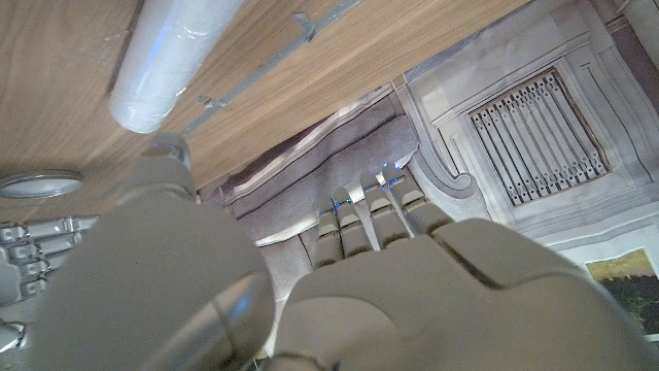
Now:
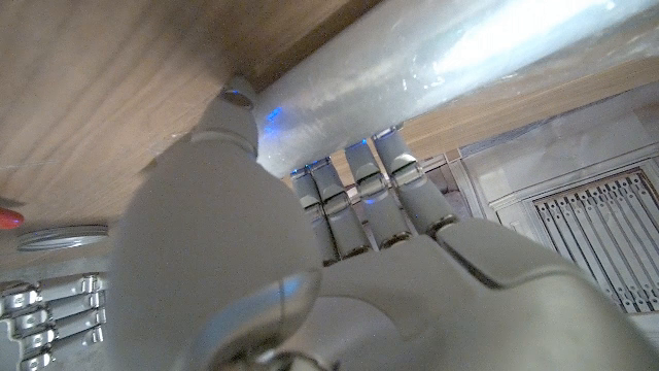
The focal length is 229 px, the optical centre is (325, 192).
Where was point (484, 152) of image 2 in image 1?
[426, 73]
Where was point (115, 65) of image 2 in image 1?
out of view
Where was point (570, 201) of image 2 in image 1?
[498, 107]
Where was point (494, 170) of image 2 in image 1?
[435, 89]
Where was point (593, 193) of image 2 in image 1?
[516, 96]
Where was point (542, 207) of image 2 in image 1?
[476, 118]
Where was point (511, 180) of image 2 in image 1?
[449, 97]
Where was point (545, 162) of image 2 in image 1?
[477, 75]
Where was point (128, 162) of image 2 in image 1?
[66, 75]
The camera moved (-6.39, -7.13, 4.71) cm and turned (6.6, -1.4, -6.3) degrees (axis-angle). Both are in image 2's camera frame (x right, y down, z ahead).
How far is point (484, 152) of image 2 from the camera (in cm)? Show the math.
Match in image 1: (426, 73)
Lens distortion: small, but non-square pixels can throw off triangulation
Depth ≈ 42.9 cm
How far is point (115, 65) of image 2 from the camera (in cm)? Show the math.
Match in image 1: out of view, so can't triangulate
Depth ≈ 9.2 cm
